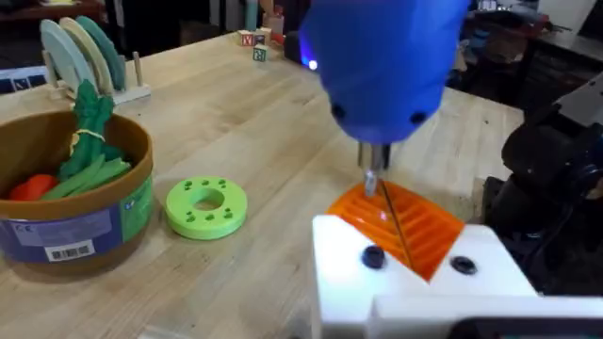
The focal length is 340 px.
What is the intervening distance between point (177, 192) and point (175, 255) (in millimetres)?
75

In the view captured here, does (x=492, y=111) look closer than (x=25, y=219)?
No

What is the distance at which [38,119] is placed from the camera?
320mm

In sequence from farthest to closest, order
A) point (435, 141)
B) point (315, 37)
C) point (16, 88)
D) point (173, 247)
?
point (16, 88), point (435, 141), point (173, 247), point (315, 37)

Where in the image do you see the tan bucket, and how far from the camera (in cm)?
(85,221), 26.1 cm

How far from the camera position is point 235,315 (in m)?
0.30

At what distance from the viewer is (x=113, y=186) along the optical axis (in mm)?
262

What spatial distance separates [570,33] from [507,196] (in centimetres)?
225.5

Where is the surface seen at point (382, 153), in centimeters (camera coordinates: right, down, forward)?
(3.0, -0.7, 12.4)

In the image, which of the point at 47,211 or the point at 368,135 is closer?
the point at 368,135

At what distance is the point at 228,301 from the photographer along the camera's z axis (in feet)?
1.00

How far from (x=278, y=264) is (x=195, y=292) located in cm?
8.3

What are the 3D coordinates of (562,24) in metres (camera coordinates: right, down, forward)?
(1.559, -0.880, 2.026)

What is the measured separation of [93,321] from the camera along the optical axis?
10.76 inches

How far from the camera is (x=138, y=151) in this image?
34.2 cm

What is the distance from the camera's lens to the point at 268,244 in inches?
14.45

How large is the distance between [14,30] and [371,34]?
228.6cm

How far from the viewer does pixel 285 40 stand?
0.85 metres
